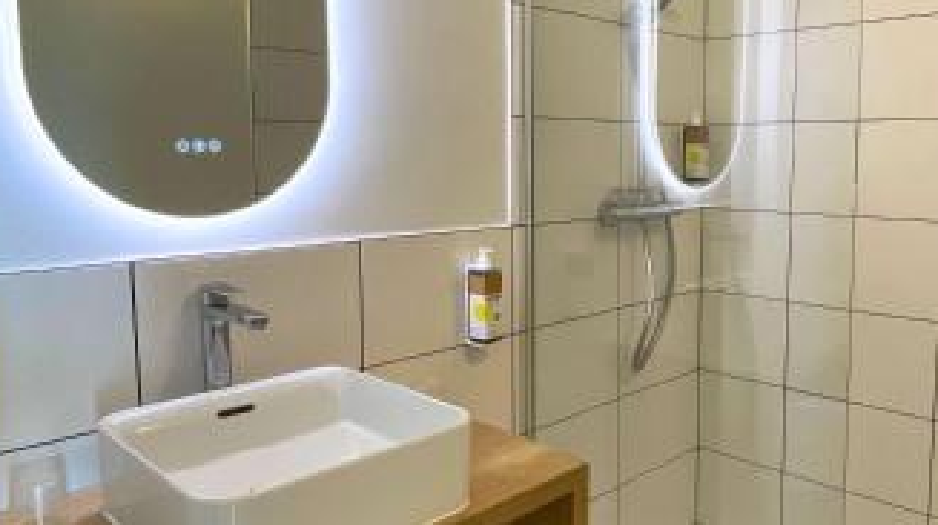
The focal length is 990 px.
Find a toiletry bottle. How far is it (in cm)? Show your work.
Location: (483, 299)
Edge pixels: (483, 248), (483, 342)
Size in the image = 342 - 248 = 94 px
Actual size ≈ 18.2 cm
Depth = focal length · actual size / size in the image = 990 · 18.2 / 94 = 191.7 cm
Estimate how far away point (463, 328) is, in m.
1.953
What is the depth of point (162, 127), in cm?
150.4
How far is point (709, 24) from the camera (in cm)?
238.8
